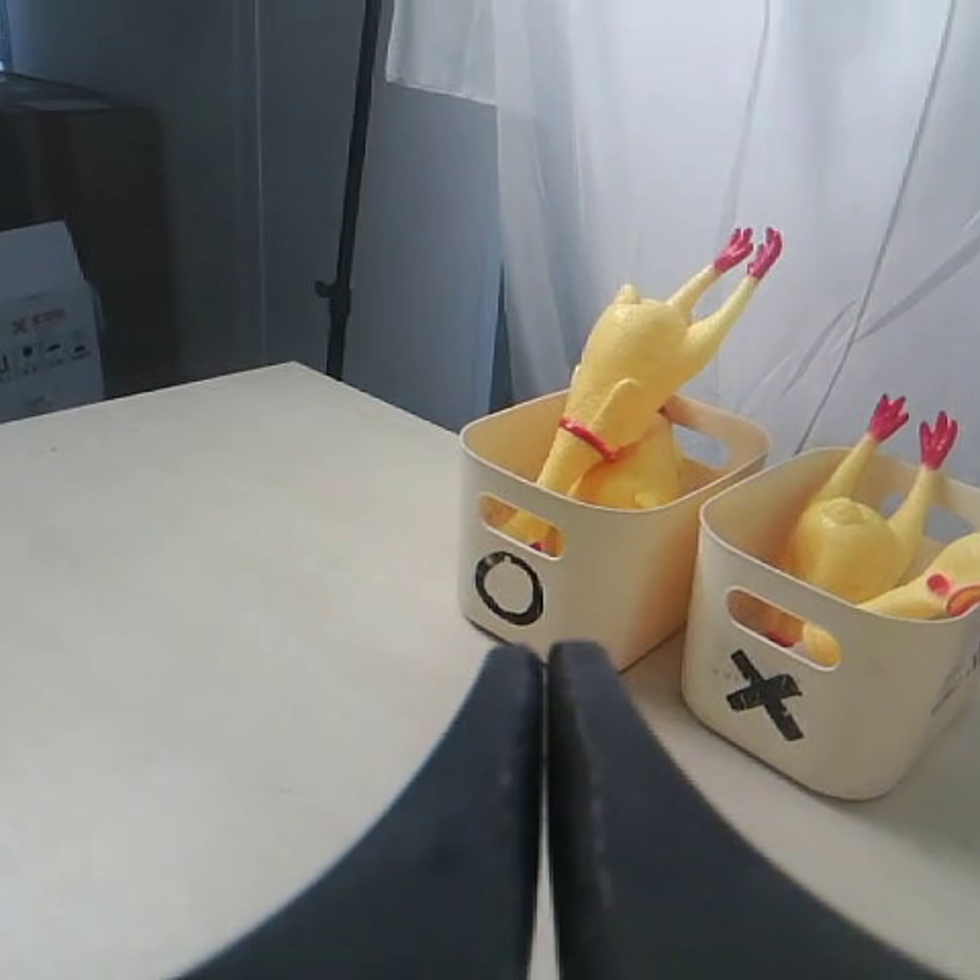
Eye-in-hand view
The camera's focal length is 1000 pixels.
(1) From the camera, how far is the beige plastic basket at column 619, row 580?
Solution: Around 67.5 centimeters
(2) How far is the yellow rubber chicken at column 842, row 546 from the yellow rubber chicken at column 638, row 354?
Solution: Around 20.4 centimeters
